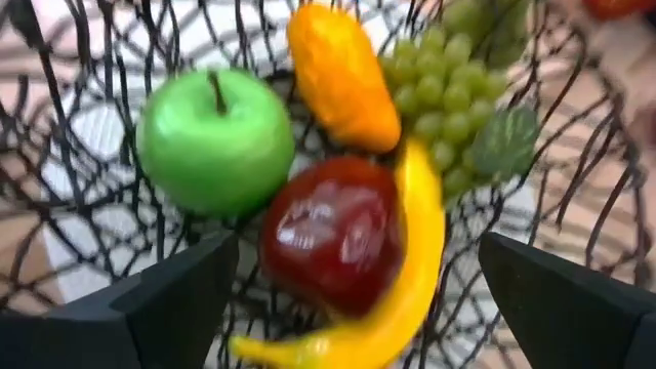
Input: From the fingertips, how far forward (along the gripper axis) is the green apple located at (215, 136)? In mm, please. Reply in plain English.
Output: Counting only the direction the gripper points, the green apple located at (215, 136) is ahead of the jaw tips by 49mm.
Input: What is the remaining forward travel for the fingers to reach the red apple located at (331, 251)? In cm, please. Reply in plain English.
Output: Along the gripper's pointing direction, the red apple located at (331, 251) lies ahead of the fingertips by 3.8cm.
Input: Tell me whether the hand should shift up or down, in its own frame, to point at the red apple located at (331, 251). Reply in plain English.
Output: In the gripper's frame, pointing straight at the red apple located at (331, 251) requires the gripper to move down.
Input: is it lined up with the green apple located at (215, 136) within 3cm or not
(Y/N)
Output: N
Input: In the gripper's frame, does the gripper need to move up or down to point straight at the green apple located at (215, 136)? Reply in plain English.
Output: In the gripper's frame, the vertical direction toward the green apple located at (215, 136) is up.
